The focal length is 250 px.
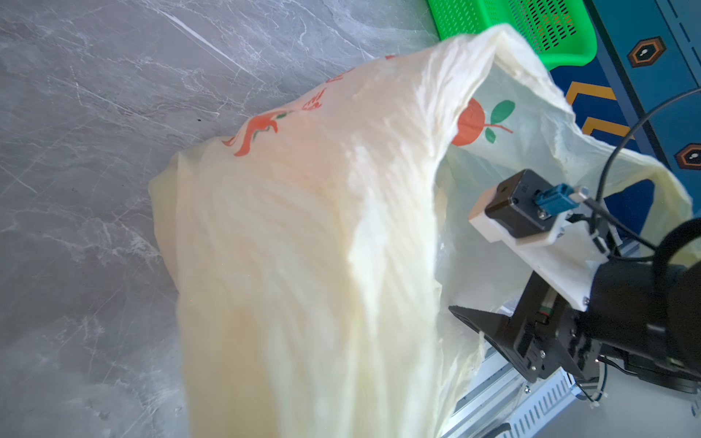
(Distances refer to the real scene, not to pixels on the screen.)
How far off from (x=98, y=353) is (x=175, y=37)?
0.313 metres

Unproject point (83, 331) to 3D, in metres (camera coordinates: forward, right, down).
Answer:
(0.210, -0.222, 0.094)

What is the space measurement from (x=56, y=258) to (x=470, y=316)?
1.215ft

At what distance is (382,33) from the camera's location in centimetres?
39.2

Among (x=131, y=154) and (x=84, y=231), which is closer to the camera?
(x=84, y=231)

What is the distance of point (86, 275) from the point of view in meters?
0.218

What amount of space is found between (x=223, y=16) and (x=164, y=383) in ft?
1.267

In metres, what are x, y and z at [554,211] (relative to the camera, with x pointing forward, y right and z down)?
(0.160, 0.138, -0.002)

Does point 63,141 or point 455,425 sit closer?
point 63,141

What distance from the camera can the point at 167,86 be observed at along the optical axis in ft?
0.891

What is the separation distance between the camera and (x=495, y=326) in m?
0.199

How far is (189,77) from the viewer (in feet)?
0.922

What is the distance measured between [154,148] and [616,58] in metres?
0.808

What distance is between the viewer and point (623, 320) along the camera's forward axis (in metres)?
0.157

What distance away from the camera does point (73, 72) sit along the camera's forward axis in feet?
0.804

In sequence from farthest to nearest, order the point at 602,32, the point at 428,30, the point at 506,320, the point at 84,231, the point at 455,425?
the point at 602,32 > the point at 428,30 > the point at 455,425 > the point at 84,231 > the point at 506,320

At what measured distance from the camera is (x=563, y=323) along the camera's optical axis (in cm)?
17.1
